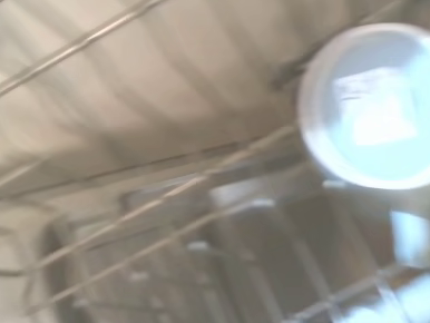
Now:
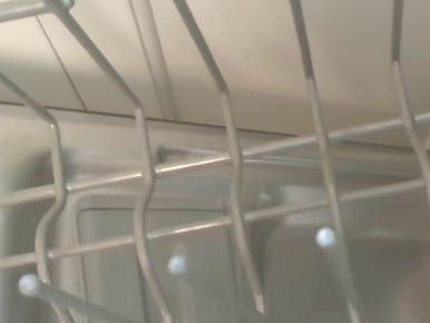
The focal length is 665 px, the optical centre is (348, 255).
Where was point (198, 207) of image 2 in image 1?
[159, 224]
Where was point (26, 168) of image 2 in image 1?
[43, 238]
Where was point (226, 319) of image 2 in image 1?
[201, 289]
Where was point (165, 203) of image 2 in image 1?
[136, 229]
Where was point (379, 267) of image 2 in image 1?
[301, 219]
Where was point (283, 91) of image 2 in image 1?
[194, 116]
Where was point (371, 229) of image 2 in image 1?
[287, 195]
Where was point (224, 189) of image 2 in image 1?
[172, 206]
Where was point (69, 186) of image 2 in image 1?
[76, 245]
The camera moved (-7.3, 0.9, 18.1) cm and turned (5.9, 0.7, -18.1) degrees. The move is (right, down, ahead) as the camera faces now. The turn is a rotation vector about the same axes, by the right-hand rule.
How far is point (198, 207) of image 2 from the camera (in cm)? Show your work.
Same point in image 1: (159, 224)
Lens distortion: small
With the camera's turn undone = (159, 224) rotated by (-5.9, -0.7, 18.1) degrees = (159, 233)
Shift in x = 159 - 198 = -39 px
Pixels from centre = 159 - 348 = -189 px
Depth = (focal length * move right - pixels from centre * move ahead) / shift = (665 * (-7.3) - (-189) * 18.1) / (-39) = (-4854.5 - (-3420.9)) / (-39) = -1433.6 / (-39) = 36.8 cm
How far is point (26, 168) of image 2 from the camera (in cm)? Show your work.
Same point in image 1: (43, 238)
Lens distortion: small
With the camera's turn undone = (43, 238) rotated by (-5.9, -0.7, 18.1) degrees = (44, 210)
Shift in y = 210 - 168 = 42 px
Pixels from centre = 210 - 255 = -45 px
Depth = (focal length * move down - pixels from centre * move ahead) / shift = (665 * 0.9 - (-45) * 18.1) / 42 = (598.5 - (-814.5)) / 42 = 1413 / 42 = 33.6 cm
